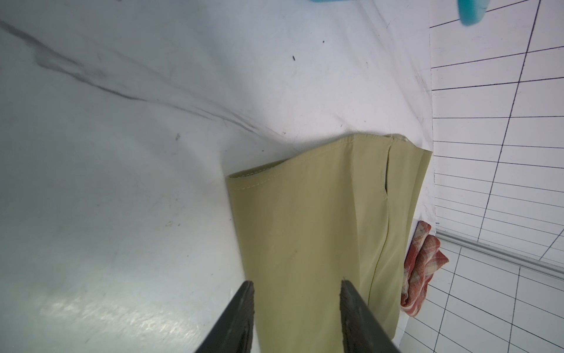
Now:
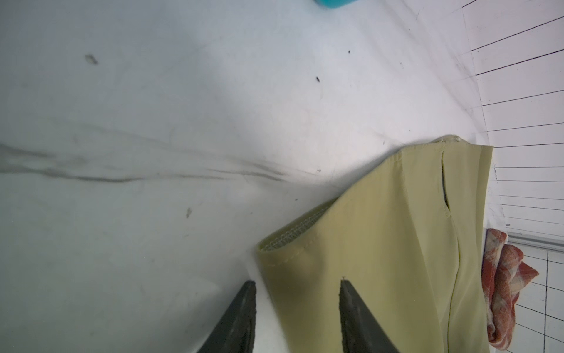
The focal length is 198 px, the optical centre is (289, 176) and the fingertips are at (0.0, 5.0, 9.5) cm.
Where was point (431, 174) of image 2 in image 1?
[377, 162]
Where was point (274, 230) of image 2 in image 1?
[242, 169]
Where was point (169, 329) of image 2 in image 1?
[154, 220]
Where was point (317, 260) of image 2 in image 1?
[272, 200]
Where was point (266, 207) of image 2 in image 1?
[238, 150]
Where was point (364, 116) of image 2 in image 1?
[328, 98]
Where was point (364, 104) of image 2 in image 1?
[329, 89]
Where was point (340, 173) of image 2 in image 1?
[301, 140]
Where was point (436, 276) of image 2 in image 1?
[366, 240]
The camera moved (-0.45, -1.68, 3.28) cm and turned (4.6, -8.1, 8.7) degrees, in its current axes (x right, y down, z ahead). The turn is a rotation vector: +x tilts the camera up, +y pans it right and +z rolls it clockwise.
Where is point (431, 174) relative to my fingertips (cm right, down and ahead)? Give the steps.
In image 1: (377, 162)
Lens distortion: small
Without the rotation = (377, 162) rotated by (-4.6, 8.1, -8.7) degrees = (410, 161)
Disparity in x = 410 − 431 = -21 px
Pixels from centre = 410 − 289 = 121 px
Depth = (focal length × move right − pixels from centre × move ahead) / disparity = (198 × (-0.45) − 121 × 3.28) / (-21) = (-89.1 − 396.88) / (-21) = -485.98 / (-21) = 23.1 cm
Right of the camera = (x − centre x) × depth / focal length = (431 − 289) × 23.1 / 198 = 16.6 cm
Down from the camera = (y − centre y) × depth / focal length = (174 − 176) × 23.1 / 198 = -0.2 cm
Offset = (right, down, depth) − fingertips = (16.6, -0.2, 23.1) − (0.0, 5.0, 9.5) = (16.6, -5.2, 13.6) cm
Between the fingers? no
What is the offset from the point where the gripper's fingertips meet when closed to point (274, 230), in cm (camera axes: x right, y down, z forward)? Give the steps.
In image 1: (242, 169)
Lens distortion: small, but non-square pixels can throw off triangulation
Depth by eye ≈ 10.6 cm
Right of the camera ≈ -0.8 cm
Down from the camera ≈ 2.7 cm
Offset = (right, down, depth) − fingertips = (-0.8, 2.7, 10.6) − (0.0, 5.0, 9.5) = (-0.8, -2.3, 1.1) cm
Between the fingers? no
